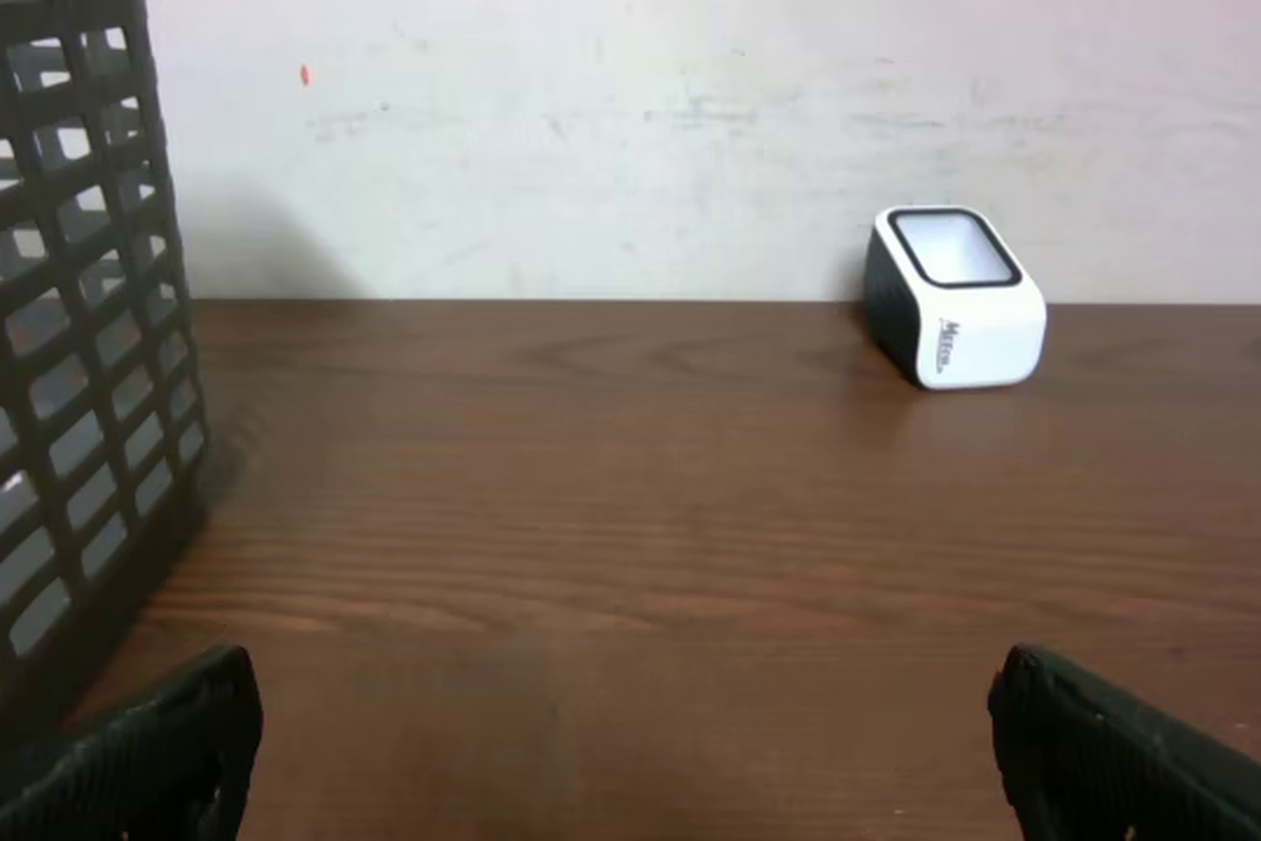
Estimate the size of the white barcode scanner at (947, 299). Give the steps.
Real span ≈ 11.9 cm
Opposite edges: (862, 299), (1042, 299)
Span in pixels = 1042 - 862 = 180 px
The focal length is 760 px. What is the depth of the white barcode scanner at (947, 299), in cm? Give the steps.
Distance = focal length · real span / span in pixels = 760 · 11.9 / 180 = 50.2 cm
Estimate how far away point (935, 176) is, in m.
0.574
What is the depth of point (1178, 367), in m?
0.533
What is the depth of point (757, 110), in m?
0.547
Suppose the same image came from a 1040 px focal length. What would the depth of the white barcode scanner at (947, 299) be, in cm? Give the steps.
Distance = focal length · real span / span in pixels = 1040 · 11.9 / 180 = 68.8 cm
